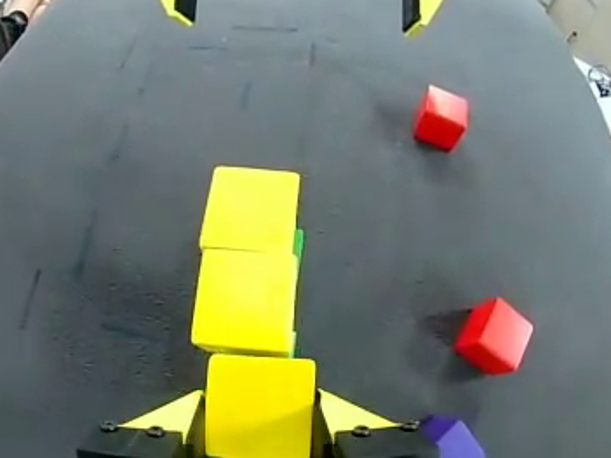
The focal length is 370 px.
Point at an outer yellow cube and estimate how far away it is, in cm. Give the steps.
Position in the image: (246, 288)
Edges: (242, 352), (247, 253)
Span in the image = √((247 - 242)² + (352 - 253)²) = 99 px
Actual span ≈ 3.1 cm
Distance = focal length × actual span / span in the image = 370 × 3.1 / 99 = 11.6 cm
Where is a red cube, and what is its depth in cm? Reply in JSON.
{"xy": [443, 114], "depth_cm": 20.6}
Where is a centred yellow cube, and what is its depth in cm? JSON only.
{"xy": [258, 396], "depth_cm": 10.0}
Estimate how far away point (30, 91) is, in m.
0.273
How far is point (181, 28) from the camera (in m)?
0.287
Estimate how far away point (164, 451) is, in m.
0.070
